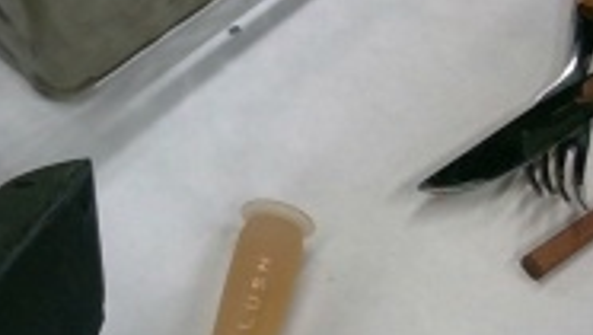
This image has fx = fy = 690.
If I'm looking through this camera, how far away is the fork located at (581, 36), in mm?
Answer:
roughly 263 millimetres
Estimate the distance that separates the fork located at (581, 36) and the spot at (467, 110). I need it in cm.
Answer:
roughly 6.2 centimetres
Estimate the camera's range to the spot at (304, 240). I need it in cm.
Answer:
roughly 20.4 centimetres
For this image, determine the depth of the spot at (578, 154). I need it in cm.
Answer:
roughly 23.7 centimetres
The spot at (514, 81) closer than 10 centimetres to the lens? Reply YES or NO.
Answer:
NO
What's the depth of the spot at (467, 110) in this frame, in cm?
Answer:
roughly 24.3 centimetres
